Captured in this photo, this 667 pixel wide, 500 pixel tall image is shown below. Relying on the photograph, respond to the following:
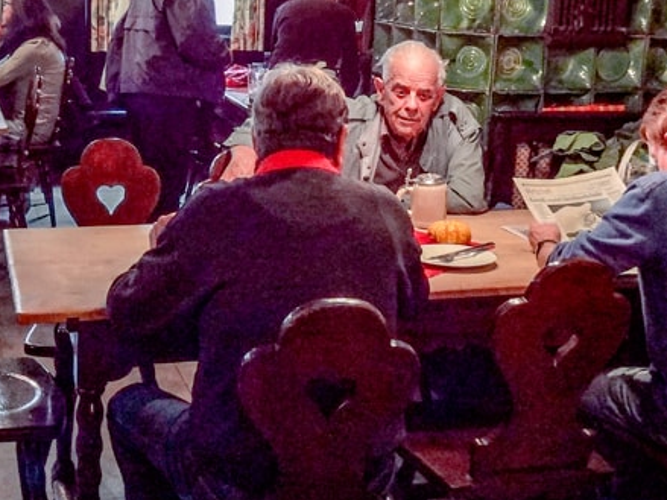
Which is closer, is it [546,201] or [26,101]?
[546,201]

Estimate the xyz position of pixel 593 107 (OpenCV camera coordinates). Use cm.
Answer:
(108, -59, 455)

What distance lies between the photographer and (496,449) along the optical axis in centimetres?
221

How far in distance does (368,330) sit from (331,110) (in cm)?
45

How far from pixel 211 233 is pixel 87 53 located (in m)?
6.30

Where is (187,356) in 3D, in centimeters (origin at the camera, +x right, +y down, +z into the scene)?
(-32, 23, 242)

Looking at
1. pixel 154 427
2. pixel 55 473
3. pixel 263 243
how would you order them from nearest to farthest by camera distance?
1. pixel 263 243
2. pixel 154 427
3. pixel 55 473

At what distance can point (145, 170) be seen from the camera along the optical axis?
10.3ft

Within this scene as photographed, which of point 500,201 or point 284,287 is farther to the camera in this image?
point 500,201

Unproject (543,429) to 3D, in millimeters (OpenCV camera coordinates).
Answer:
(424, 362, 2214)

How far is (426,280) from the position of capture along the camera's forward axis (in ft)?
7.07

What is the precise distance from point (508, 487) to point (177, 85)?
11.6ft

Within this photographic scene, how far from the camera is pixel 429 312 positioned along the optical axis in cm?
264

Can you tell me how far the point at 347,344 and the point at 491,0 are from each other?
2.90m

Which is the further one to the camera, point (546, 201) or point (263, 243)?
point (546, 201)

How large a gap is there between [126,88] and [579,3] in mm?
2242

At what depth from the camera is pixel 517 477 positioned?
2.25m

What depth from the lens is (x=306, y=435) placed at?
1.85 m

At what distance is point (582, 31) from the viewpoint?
442cm

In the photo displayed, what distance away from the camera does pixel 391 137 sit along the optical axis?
3.25 m

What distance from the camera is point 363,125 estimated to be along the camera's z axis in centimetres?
326

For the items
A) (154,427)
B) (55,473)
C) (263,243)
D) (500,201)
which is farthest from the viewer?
(500,201)

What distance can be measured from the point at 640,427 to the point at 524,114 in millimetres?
2173
